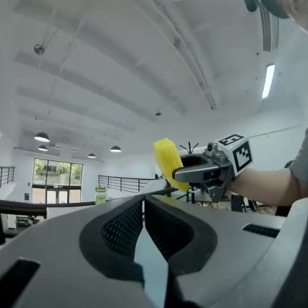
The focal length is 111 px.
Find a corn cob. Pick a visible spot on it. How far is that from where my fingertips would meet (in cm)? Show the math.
Where the fingertips would meet: pixel (148, 191), depth ≈ 11.0 cm
Corn cob: pixel (166, 161), depth ≈ 21.2 cm
Forward = object depth - fingertip depth = 21.2 - 11.0 = 10.2 cm
Right of the fingertips ≈ 4.1 cm
Down from the fingertips ≈ -1.1 cm
Total distance = sqrt(forward^2 + right^2 + down^2) = sqrt(10.2^2 + 4.1^2 + (-1.1)^2) = 11.0 cm
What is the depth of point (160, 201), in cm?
9.4
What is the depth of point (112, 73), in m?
2.64
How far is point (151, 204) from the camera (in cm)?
9.4
